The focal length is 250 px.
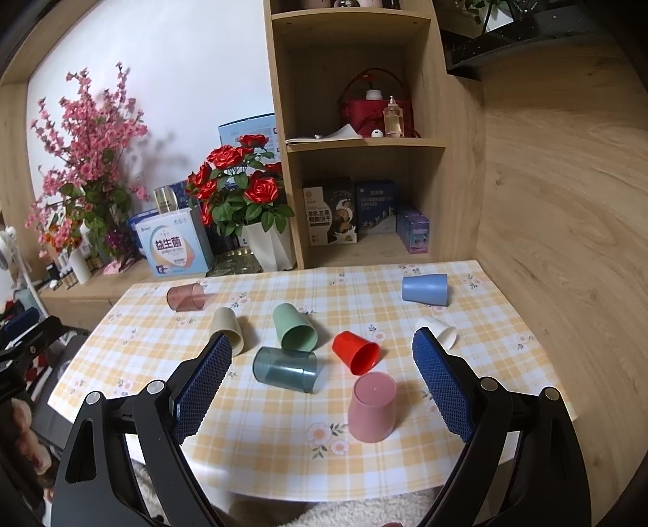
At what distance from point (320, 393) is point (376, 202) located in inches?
28.40

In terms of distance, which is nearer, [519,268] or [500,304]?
[519,268]

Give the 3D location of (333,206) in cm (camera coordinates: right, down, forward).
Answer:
(4.6, -21.5, 84.2)

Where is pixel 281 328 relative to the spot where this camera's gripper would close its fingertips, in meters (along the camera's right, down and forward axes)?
(-0.072, 0.072, 0.316)

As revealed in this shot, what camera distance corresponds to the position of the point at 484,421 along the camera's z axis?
53mm

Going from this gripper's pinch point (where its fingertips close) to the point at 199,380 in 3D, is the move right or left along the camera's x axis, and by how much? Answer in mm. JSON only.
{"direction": "left", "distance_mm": 47}

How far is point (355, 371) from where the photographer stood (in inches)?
15.79

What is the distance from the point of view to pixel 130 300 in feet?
2.23

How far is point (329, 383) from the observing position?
1.301 feet

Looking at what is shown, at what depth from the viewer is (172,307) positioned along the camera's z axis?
0.59 m

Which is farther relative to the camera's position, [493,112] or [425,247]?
[425,247]

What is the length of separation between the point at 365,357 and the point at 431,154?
0.59 m

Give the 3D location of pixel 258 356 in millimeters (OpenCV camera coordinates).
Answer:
(-101, 142, 387)

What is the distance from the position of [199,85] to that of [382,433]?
1228mm

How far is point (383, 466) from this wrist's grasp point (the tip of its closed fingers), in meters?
0.28

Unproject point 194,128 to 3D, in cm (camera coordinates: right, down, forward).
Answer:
(-52.9, -59.3, 83.5)

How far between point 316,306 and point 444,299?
0.29 metres

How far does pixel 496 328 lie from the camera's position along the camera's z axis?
43.8cm

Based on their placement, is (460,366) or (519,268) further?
(519,268)

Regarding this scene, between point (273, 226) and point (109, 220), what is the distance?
0.97 m

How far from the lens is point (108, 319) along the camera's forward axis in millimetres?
592

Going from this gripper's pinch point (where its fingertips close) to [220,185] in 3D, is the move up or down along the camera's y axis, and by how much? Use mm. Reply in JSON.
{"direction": "up", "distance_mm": 238}

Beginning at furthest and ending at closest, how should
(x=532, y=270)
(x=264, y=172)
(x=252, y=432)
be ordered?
1. (x=264, y=172)
2. (x=532, y=270)
3. (x=252, y=432)

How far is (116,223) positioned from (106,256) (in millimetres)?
261

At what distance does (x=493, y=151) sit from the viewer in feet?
1.60

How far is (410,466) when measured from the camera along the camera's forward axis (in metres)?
0.25

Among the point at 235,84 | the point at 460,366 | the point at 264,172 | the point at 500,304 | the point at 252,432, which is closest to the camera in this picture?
the point at 460,366
